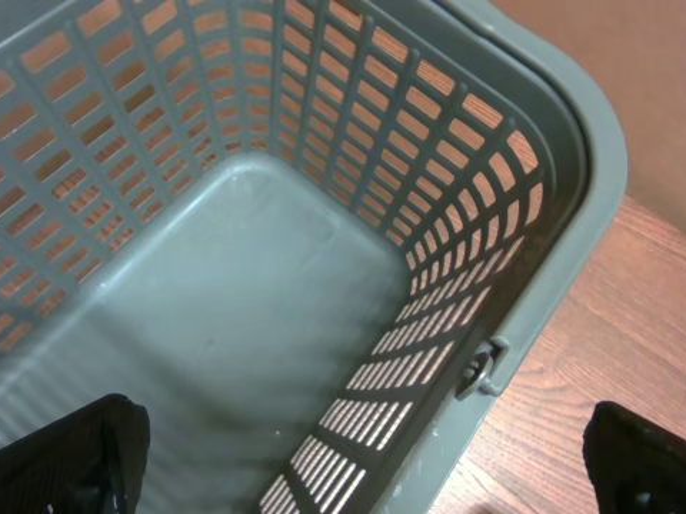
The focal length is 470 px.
<question>What distance separates the surface at <369, 82> from the surface at <662, 212>?</question>
<answer>45.0 cm</answer>
<question>The surface at <7, 367> nearer to the lens than the surface at <662, 212>? Yes or no?</question>
<answer>yes</answer>
<question>Camera distance of the surface at <638, 163>?</question>
<answer>53.6 cm</answer>
<question>Roughly how far is the surface at <638, 163> from the surface at <117, 463> in the actual scene?</question>
<answer>61.4 cm</answer>
<question>i need the depth for the surface at <626, 443></question>
<answer>7.9 cm</answer>
